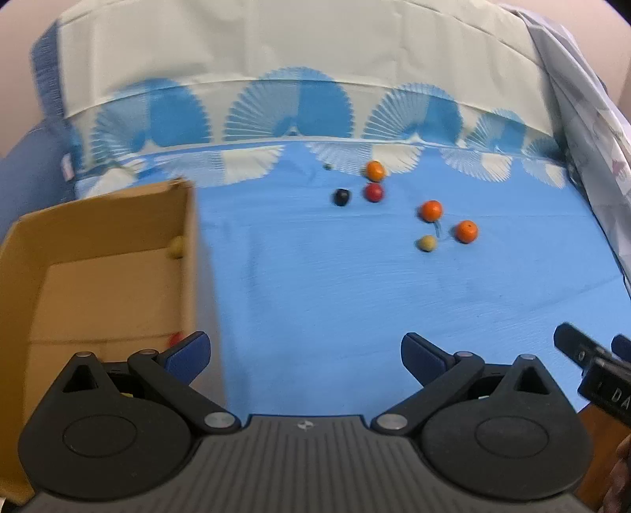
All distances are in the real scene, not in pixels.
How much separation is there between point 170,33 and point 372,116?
0.45 m

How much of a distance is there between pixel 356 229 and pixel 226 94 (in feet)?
1.18

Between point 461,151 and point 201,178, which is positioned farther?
point 461,151

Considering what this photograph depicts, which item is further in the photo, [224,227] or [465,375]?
[224,227]

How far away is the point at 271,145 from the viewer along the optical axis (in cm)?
53.4

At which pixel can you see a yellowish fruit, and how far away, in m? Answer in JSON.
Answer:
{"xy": [176, 247], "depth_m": 0.343}

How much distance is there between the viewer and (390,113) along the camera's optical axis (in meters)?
0.57

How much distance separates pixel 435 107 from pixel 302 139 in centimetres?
32.8

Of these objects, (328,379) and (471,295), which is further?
(471,295)

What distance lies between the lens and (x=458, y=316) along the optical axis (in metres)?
0.35

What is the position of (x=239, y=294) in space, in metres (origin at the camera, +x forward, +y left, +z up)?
(0.363, 0.087, -0.038)

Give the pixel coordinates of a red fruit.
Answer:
(176, 338)

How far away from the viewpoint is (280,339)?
1.077 ft

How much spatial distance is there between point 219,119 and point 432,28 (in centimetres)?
50.8

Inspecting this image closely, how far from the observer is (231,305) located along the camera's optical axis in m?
0.35

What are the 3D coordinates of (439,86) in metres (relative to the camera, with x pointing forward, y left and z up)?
(0.535, -0.304, 0.410)

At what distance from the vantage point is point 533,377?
0.240 ft

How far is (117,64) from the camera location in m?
0.37

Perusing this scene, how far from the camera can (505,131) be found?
0.64 metres
